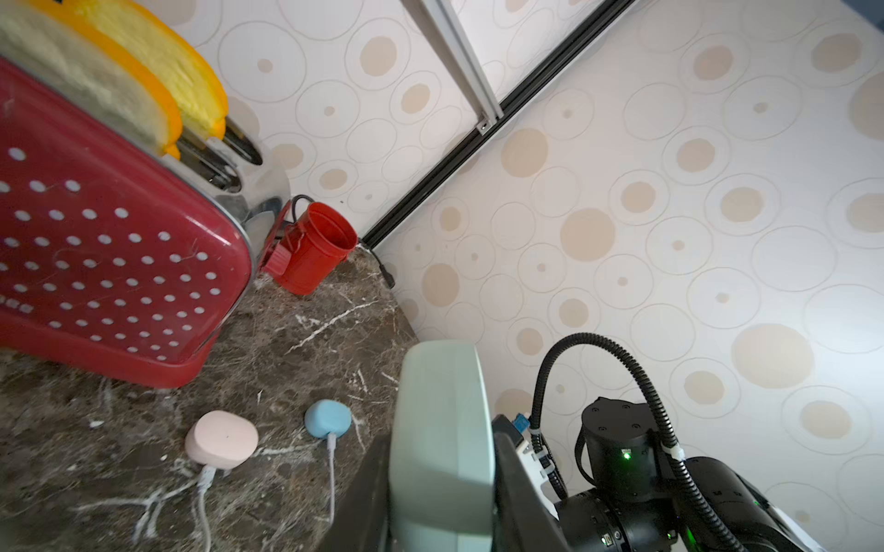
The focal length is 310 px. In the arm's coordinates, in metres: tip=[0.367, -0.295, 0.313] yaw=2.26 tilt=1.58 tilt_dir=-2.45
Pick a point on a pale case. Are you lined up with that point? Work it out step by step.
Pale case: at (440, 444)
Where the gripper would land if it went straight down: below the picture
Error right in the picture ≈ -0.011 m
Error up in the picture ≈ -0.010 m, ignoring height (the point only appears above the landing spot because of the viewpoint)
Picture right, in the arm's axes = (cos(yaw), sin(yaw)) = (cos(2.26), sin(2.26)) = (-0.636, 0.772)
Picture up, in the arm's axes = (-sin(yaw), cos(yaw)) = (-0.772, -0.636)
Move = error right * picture right + error up * picture up = -0.011 * (-0.636, 0.772) + (-0.010) * (-0.772, -0.636) = (0.015, -0.002) m
New position = tip + move = (0.367, -0.295) + (0.015, -0.002) = (0.382, -0.297) m
Length of the move = sqrt(0.015^2 + (-0.002)^2) = 0.015 m
Lined up (within 0.02 m)? 0.015 < 0.02, so yes
